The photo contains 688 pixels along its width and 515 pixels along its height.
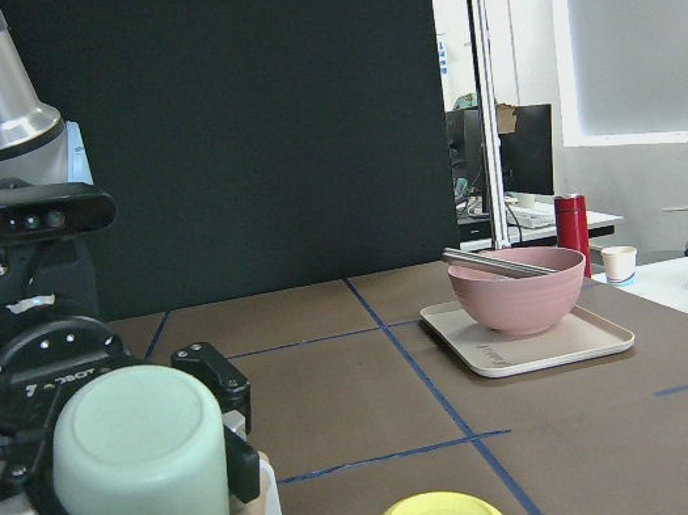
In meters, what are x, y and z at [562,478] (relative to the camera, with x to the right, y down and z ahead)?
(0.193, 0.195, 0.540)

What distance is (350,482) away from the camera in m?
0.585

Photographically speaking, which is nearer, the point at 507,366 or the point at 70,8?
the point at 507,366

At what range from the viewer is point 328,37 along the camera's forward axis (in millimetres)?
1337

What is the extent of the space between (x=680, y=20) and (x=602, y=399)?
339.9 cm

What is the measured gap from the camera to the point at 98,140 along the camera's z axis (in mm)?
1285

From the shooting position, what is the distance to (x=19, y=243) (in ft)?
0.992

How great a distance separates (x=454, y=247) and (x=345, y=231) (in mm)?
278

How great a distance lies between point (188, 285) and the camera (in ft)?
4.462

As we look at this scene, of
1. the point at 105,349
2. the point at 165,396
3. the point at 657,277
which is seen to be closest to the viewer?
the point at 165,396

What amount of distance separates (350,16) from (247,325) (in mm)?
723

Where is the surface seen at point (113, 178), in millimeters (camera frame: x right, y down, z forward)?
(-497, -170, 1303)

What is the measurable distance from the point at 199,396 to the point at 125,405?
2.8cm

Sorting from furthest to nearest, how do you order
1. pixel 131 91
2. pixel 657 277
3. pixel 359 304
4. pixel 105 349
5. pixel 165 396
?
pixel 657 277 > pixel 131 91 > pixel 359 304 > pixel 105 349 > pixel 165 396

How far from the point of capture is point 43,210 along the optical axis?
30.5 cm

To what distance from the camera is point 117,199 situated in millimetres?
1311

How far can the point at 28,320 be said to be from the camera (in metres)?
0.296

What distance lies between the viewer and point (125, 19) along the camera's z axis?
1252 mm

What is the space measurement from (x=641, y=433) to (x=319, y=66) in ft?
3.345

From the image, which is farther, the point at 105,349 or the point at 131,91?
the point at 131,91

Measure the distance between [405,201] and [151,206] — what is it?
1.896ft

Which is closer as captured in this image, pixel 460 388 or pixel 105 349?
pixel 105 349

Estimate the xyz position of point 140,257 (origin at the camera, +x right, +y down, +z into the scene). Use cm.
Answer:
(-44.7, 0.0, 133.6)
